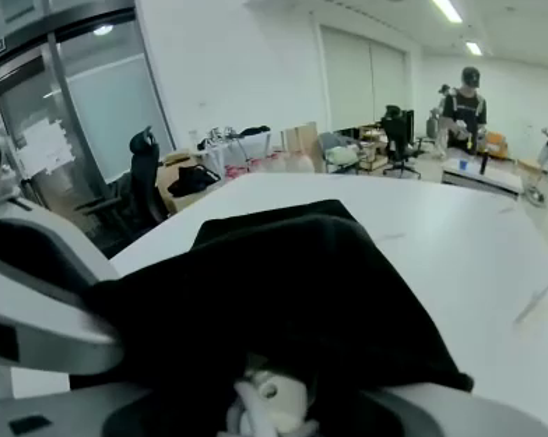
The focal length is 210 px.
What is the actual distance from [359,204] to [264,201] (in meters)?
0.185

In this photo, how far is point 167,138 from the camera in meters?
2.305

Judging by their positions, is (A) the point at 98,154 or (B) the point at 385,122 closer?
(A) the point at 98,154

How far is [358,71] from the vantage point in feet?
11.184

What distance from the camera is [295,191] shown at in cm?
45.7

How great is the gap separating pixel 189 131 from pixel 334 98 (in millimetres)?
2470

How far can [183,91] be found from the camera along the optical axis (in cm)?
201.5

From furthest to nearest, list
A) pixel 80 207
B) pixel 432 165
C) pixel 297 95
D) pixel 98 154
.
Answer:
pixel 432 165
pixel 297 95
pixel 98 154
pixel 80 207

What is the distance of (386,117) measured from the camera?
2.858 metres

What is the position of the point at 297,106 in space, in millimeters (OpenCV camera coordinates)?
(310, -1544, 2828)

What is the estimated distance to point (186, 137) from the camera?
2.195m

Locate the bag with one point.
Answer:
(288,272)

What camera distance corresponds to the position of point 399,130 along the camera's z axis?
2.775 metres

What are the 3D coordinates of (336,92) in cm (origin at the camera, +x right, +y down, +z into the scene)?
(99.4, -208.3, 326.1)

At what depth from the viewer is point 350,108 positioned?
3.549 metres

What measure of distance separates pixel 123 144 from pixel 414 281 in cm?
272.9

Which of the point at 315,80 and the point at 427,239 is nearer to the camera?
the point at 427,239

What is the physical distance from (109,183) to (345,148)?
9.984 ft
